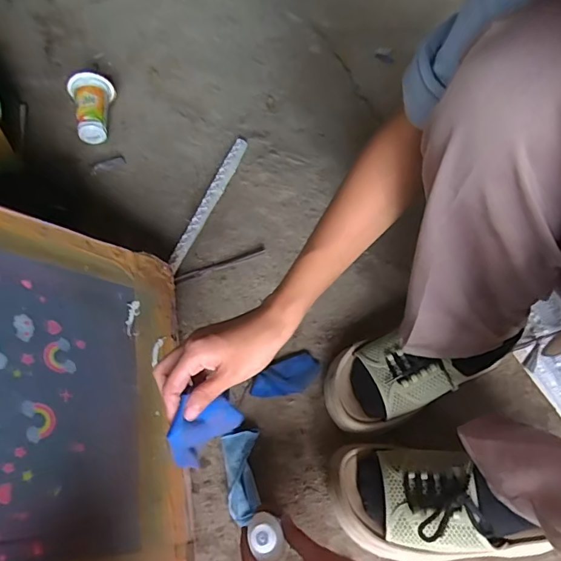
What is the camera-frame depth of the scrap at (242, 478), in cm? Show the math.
Edges: (239, 427), (242, 527)
Physical size across the line of sight ≈ 10.5 cm
Apparent size = √((242 − 239)² + (527 − 427)²) = 100 px
Focal length ≈ 450 px
Depth = focal length × physical size / apparent size = 450 × 10.5 / 100 = 47.2 cm
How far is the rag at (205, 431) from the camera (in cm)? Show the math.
Edges: (172, 458), (231, 402)
Physical size across the line of sight ≈ 6.8 cm
Apparent size = √((231 − 172)² + (458 − 402)²) = 81 px
Depth = focal length × physical size / apparent size = 450 × 6.8 / 81 = 37.8 cm
